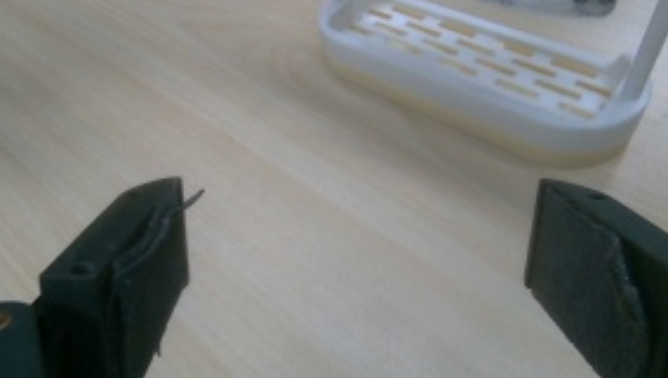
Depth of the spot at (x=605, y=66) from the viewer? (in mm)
about 242 millimetres

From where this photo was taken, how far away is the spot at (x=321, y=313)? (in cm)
about 20.0 centimetres

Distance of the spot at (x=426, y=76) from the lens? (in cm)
about 23.9 centimetres

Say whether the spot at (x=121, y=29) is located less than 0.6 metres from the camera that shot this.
yep

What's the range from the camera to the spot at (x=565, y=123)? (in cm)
about 21.2 centimetres

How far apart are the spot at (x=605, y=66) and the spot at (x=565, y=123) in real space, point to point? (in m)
about 0.054 metres

